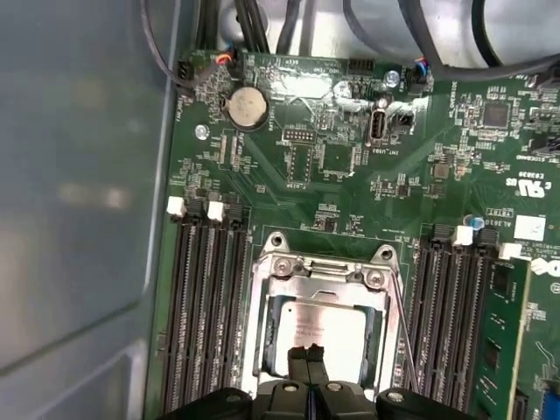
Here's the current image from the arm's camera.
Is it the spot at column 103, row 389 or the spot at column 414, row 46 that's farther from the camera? The spot at column 414, row 46.
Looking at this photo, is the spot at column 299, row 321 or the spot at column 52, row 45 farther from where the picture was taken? The spot at column 299, row 321.
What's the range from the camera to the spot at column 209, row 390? About 18.3 centimeters.
